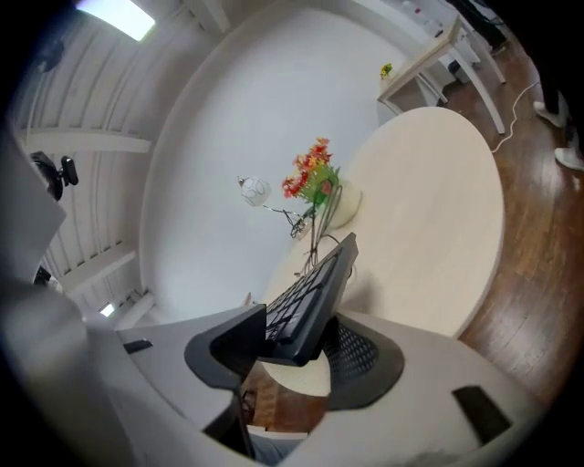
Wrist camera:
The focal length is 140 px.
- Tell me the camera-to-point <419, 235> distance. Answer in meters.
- Depth: 0.13 metres.
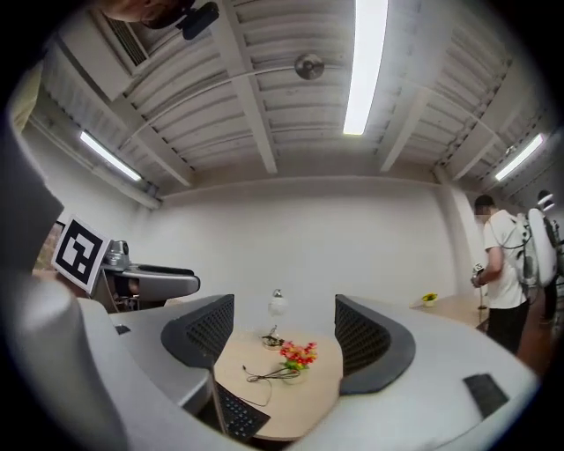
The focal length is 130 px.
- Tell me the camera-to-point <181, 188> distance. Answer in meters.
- Depth: 2.34 metres.
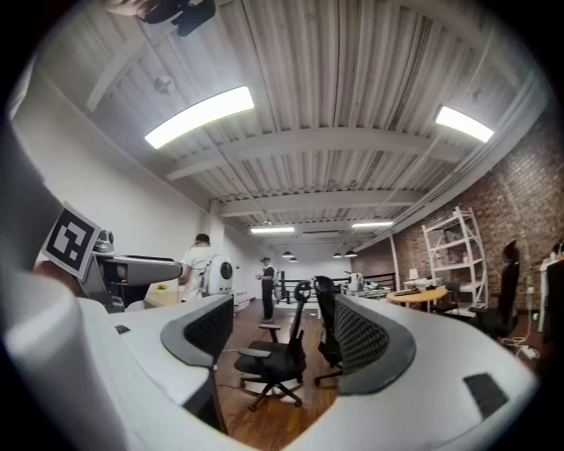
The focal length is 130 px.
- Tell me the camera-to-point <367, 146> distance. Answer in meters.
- Depth: 1.46 metres.
